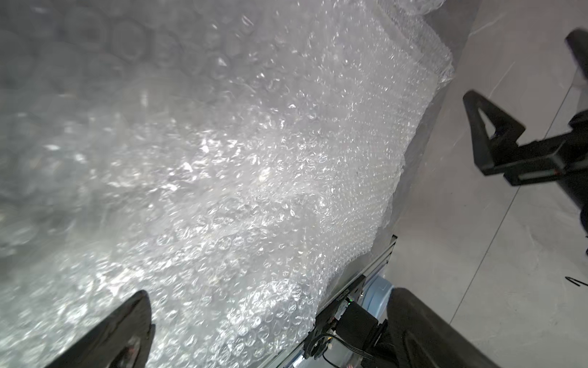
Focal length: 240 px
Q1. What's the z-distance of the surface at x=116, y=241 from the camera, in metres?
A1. 0.106 m

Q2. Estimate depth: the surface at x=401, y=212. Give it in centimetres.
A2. 68.3 cm

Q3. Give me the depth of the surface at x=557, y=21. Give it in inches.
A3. 19.5 in

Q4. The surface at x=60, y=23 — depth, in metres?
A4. 0.068 m

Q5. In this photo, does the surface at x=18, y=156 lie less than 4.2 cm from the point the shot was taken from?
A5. No

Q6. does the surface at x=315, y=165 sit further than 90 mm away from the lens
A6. Yes

